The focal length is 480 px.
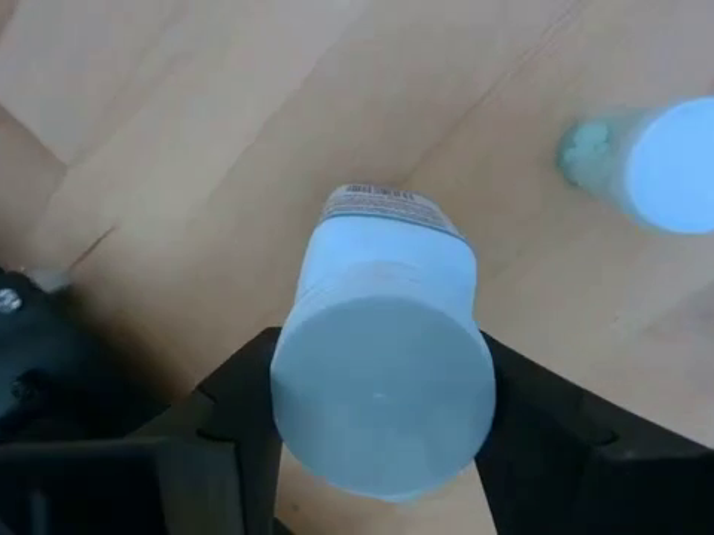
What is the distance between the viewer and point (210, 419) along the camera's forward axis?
0.064m

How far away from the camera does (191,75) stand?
0.547 feet

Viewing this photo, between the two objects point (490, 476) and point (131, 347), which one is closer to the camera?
point (490, 476)

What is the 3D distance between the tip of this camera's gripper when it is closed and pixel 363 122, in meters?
0.087

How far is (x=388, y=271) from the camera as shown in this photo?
0.087 meters

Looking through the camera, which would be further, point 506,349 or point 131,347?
point 131,347

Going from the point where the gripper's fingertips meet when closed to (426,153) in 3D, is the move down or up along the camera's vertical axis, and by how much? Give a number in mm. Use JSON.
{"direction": "up", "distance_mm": 58}

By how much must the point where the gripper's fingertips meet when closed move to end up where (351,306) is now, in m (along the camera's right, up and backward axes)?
(-0.005, 0.014, 0.033)

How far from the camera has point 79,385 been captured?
0.180m

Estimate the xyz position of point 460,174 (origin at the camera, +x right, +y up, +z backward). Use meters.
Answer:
(0.034, 0.031, -0.164)

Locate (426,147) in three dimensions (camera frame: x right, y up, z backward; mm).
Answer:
(23, 40, -163)

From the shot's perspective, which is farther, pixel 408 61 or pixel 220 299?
pixel 220 299

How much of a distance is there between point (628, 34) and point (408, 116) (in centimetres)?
6.7

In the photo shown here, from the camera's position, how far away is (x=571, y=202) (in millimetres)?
161

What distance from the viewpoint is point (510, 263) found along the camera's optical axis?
170 mm

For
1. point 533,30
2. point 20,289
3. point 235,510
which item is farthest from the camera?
point 20,289

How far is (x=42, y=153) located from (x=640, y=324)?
232 millimetres

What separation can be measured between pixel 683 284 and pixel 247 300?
0.503 feet

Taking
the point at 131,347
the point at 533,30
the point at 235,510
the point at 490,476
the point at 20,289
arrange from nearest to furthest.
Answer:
the point at 235,510 < the point at 490,476 < the point at 533,30 < the point at 20,289 < the point at 131,347

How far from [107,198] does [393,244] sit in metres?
0.140

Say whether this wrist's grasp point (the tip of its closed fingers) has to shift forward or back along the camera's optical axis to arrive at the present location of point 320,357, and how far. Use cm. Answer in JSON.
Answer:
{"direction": "back", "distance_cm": 3.1}

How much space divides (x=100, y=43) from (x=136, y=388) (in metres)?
0.130

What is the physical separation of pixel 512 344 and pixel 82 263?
0.175 m

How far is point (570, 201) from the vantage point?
0.529 ft

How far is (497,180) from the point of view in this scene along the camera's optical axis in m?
0.163

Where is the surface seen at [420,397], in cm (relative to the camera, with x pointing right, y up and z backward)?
(1.0, -2.1, -8.0)

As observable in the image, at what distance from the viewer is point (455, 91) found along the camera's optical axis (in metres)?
0.156
